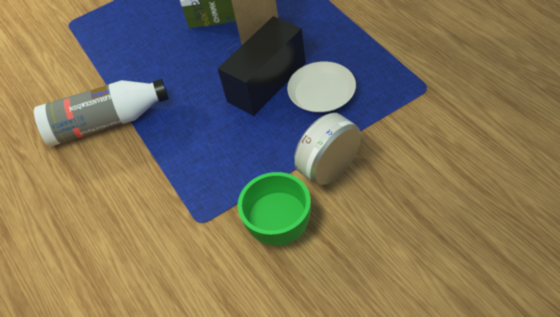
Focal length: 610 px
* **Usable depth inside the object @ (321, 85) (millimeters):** 11 millimetres
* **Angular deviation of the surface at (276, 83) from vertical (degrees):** 0 deg
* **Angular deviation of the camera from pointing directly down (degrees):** 37 deg
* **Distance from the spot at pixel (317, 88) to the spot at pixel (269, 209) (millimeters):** 202 millimetres
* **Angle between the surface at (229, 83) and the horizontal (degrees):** 90 deg
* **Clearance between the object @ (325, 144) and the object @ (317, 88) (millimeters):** 49 millimetres
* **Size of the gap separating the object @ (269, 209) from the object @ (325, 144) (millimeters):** 9 millimetres
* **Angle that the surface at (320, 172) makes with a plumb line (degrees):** 0 deg
